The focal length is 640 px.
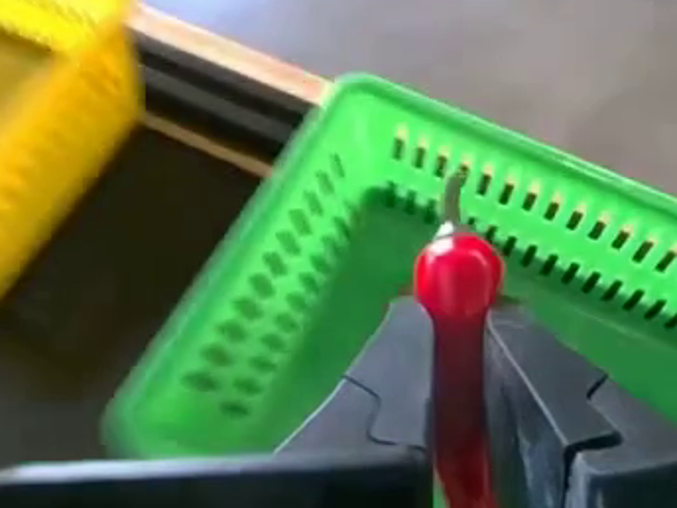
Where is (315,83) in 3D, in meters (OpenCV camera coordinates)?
(-0.008, -0.065, 0.243)

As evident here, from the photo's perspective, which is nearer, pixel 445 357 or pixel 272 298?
pixel 445 357

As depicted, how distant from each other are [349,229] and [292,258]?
3.5 centimetres

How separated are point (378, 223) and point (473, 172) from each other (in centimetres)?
4.4

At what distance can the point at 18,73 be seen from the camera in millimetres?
250

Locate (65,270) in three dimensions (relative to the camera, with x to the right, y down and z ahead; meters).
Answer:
(-0.089, 0.005, 0.222)

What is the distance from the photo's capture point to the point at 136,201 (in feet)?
0.760

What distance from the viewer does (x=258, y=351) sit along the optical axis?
0.596ft

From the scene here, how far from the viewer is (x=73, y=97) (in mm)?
195

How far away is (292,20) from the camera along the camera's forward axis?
4.585ft

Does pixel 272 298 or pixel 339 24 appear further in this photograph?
pixel 339 24

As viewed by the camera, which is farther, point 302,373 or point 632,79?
point 632,79

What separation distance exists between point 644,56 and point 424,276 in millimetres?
1469

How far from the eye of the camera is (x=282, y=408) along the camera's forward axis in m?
0.197

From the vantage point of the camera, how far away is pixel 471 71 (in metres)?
1.328

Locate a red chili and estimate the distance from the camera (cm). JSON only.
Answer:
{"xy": [457, 306], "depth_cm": 9.8}

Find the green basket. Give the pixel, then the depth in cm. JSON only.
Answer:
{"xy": [359, 296], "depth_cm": 20.9}

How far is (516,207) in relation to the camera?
0.183 m

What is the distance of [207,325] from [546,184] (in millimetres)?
96
